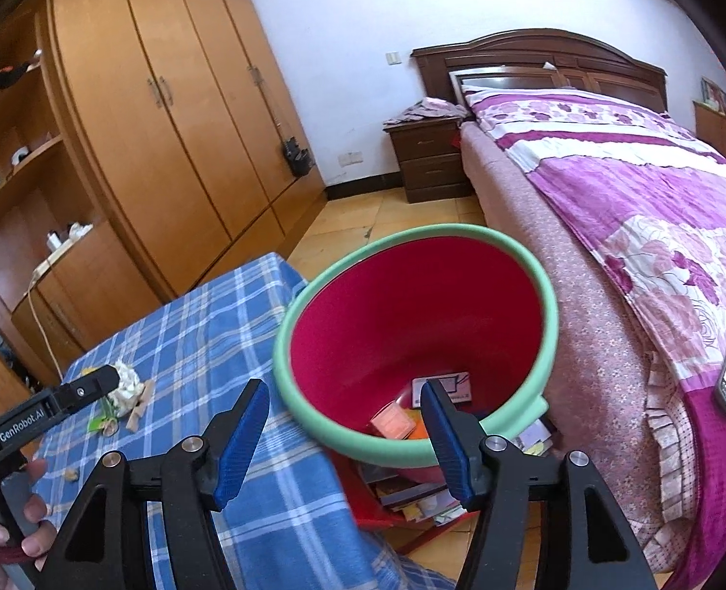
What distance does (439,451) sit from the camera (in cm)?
8.7

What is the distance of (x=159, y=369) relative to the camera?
1.060 feet

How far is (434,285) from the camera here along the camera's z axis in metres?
0.356

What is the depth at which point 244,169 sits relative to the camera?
1310 millimetres

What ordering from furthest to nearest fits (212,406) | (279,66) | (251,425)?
(279,66) > (212,406) > (251,425)

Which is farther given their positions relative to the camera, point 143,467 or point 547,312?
point 547,312

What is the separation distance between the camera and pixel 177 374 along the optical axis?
30.7 centimetres

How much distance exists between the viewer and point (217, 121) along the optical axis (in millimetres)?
1111

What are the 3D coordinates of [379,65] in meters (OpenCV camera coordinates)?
(0.132, -1.534, 1.566)

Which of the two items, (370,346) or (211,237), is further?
(211,237)

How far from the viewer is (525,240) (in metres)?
0.573

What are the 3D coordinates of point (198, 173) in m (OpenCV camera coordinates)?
(-0.671, -0.511, 1.026)

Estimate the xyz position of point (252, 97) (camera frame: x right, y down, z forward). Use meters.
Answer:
(-0.614, -1.146, 1.356)

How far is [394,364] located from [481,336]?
0.135 m

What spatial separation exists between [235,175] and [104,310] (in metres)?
0.864

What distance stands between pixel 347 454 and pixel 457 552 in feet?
1.712

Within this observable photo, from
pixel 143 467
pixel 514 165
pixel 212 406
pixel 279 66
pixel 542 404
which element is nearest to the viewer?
pixel 143 467

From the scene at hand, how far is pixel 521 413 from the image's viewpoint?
0.166 meters

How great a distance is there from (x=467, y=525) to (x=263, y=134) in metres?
1.891

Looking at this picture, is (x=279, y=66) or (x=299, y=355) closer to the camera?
(x=299, y=355)

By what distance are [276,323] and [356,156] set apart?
79.66 inches

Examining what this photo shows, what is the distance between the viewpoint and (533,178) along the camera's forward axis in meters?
0.661

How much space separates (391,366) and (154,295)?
0.921 m
